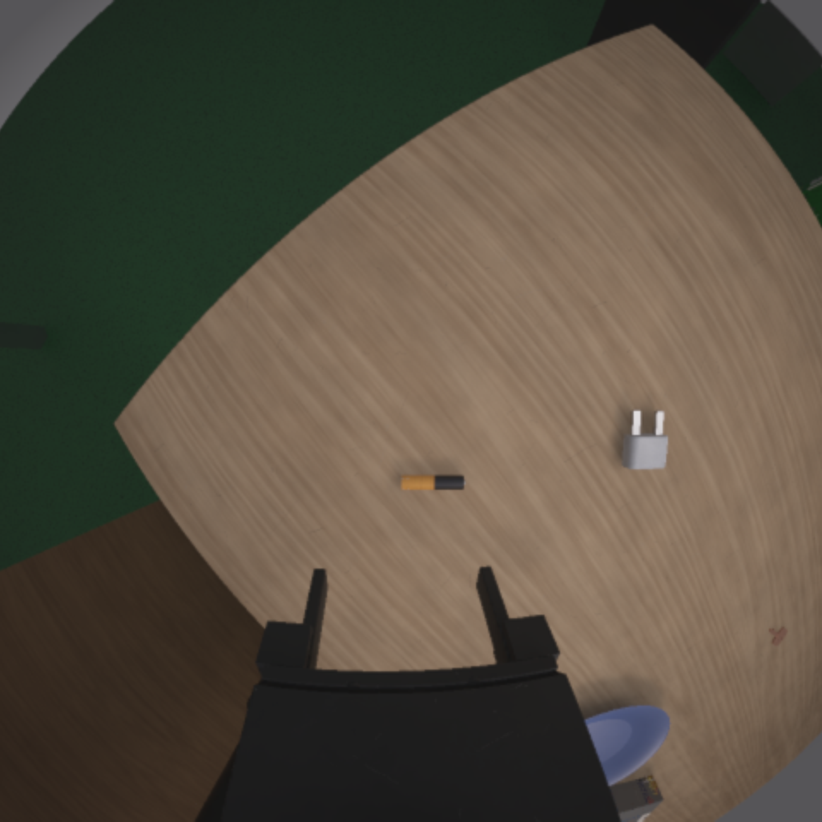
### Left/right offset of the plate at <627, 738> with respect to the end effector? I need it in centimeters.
It comes to 27.7 centimeters right.

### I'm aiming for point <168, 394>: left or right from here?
Left, no doubt.

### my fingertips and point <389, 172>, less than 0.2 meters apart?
No.

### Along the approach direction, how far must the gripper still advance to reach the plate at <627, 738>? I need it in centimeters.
Something like 0.5 centimeters.

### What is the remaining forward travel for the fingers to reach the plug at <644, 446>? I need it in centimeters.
Something like 9.2 centimeters.

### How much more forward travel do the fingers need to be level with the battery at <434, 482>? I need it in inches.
4.5 inches forward.

